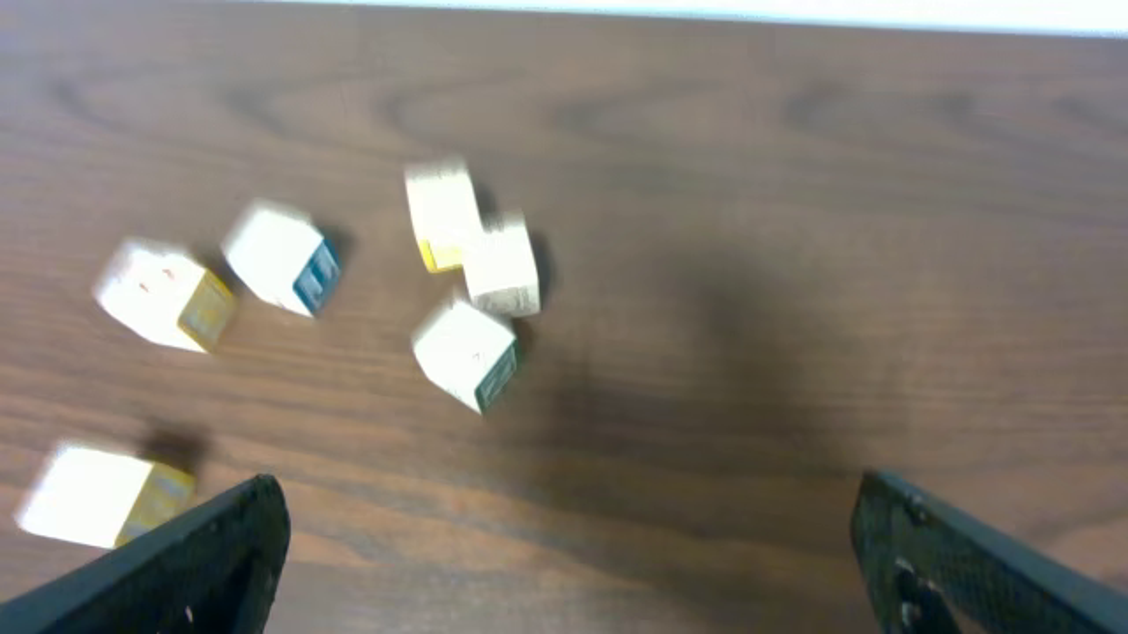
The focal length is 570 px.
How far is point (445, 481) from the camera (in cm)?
23.4
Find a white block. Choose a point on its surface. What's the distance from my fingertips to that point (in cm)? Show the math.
Where the fingertips would meet: at (557, 524), depth ≈ 9.5 cm
White block: at (284, 261), depth ≈ 24.9 cm
Ahead = object depth - fingertip depth = 24.9 - 9.5 = 15.4 cm
Right of the fingertips ≈ -12.0 cm
Down from the fingertips ≈ -5.8 cm
Straight-line distance = √(ahead² + right² + down²) = √(15.4² + (-12.0)² + (-5.8)²) = 20.4 cm
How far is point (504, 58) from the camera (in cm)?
35.7
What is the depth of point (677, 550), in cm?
22.3
